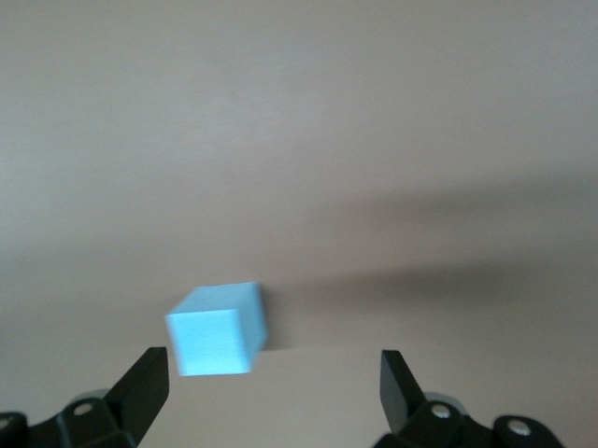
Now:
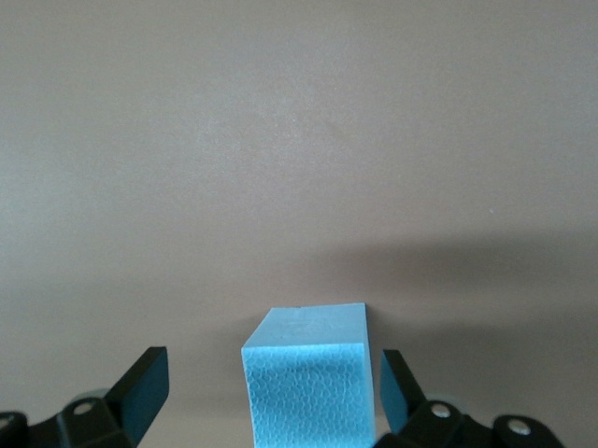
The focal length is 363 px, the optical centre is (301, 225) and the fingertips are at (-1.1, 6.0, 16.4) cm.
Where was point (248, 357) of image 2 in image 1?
[170, 320]
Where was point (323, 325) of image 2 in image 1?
[221, 298]
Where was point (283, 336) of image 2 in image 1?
[194, 306]
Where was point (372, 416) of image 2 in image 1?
[253, 352]
